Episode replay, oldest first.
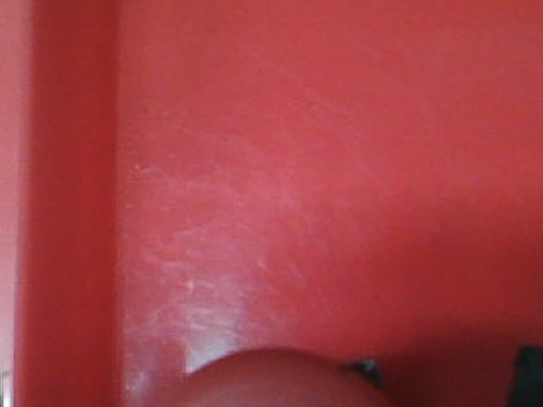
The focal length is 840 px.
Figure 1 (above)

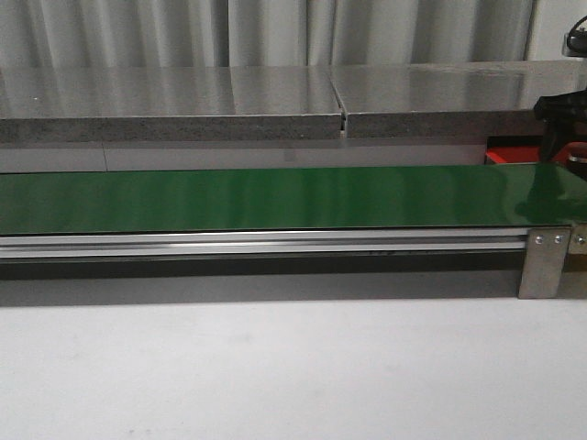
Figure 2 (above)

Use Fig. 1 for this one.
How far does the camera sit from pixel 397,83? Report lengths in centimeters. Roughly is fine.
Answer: 19
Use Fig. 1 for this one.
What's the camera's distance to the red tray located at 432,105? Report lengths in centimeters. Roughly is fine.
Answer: 19
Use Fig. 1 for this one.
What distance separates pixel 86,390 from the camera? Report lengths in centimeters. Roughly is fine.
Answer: 17
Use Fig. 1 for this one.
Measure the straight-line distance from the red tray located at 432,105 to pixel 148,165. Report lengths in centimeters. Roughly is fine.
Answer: 6
